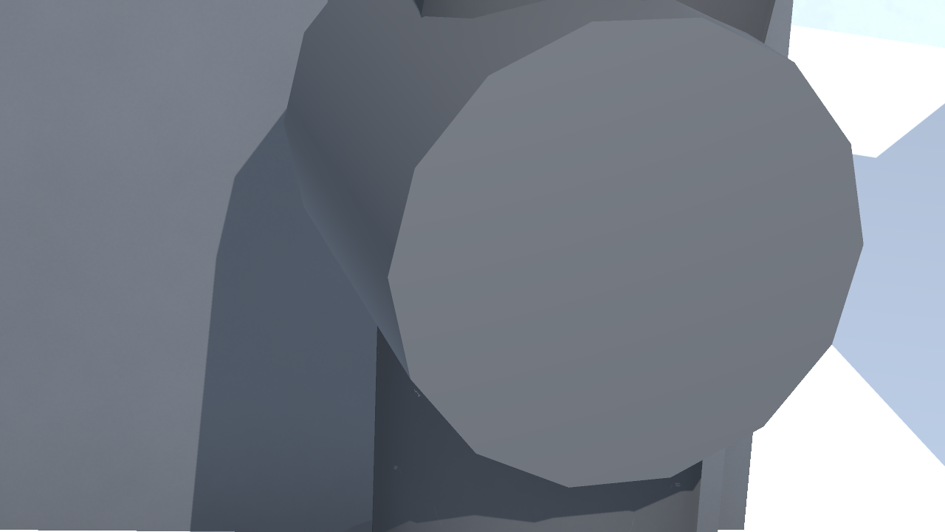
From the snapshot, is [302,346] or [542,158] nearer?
[542,158]

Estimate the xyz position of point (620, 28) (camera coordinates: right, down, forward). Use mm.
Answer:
(28, -45, 392)

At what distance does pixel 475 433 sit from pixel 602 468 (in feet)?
0.096

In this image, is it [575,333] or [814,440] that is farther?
[814,440]

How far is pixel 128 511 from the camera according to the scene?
23.63 inches

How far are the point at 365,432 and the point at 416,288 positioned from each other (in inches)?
7.97

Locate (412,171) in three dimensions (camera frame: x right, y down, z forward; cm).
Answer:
(-1.1, -1.8, 39.2)

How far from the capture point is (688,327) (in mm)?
418

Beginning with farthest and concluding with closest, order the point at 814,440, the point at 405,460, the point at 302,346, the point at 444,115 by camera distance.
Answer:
the point at 814,440 > the point at 302,346 > the point at 405,460 > the point at 444,115

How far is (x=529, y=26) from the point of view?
0.401 m

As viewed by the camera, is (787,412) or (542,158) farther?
(787,412)

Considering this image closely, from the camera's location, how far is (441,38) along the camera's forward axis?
1.369ft

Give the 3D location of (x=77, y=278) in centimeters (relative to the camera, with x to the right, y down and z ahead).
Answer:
(-10.9, 0.4, 57.5)

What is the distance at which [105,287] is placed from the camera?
57.6 cm

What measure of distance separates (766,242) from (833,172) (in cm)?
1.9

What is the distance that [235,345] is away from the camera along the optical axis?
58.5cm

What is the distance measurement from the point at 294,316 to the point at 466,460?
14.9 centimetres

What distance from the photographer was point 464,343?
1.332 feet

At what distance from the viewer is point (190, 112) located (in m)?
0.561

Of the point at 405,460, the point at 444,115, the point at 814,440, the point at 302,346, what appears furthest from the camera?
the point at 814,440

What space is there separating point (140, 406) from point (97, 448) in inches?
0.72

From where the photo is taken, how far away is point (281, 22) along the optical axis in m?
0.554

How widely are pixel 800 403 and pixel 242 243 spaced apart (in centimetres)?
22.8
